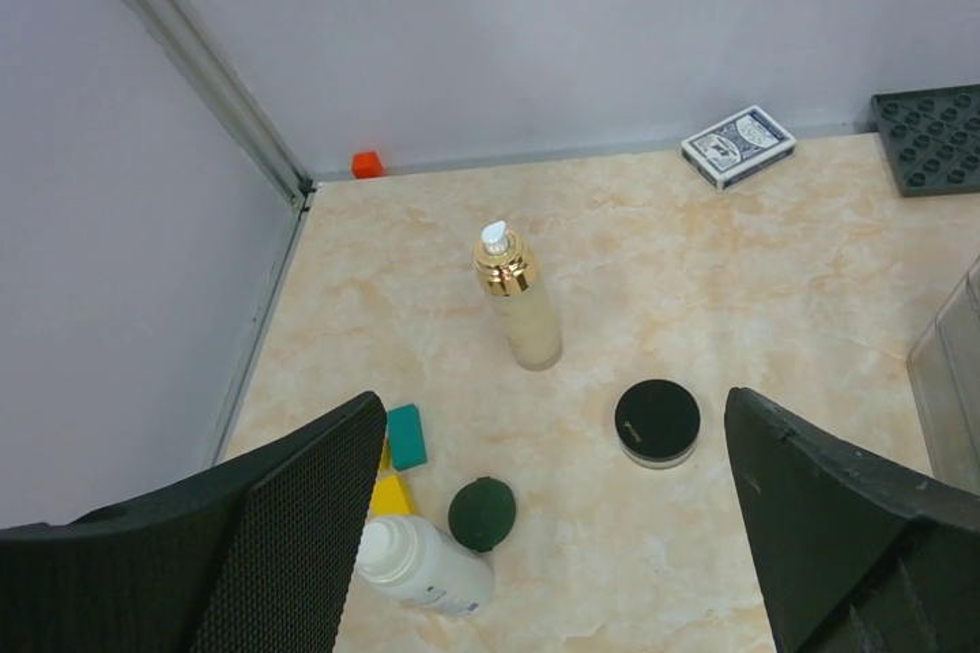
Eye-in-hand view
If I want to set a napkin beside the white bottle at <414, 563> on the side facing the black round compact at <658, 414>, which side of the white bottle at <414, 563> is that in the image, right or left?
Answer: right
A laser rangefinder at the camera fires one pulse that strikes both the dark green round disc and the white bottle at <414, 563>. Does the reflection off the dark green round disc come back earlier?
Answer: no
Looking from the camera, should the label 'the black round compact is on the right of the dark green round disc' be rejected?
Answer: no
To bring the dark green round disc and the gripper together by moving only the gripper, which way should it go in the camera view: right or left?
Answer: left
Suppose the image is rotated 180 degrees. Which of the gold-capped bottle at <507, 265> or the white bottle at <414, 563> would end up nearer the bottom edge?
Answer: the gold-capped bottle
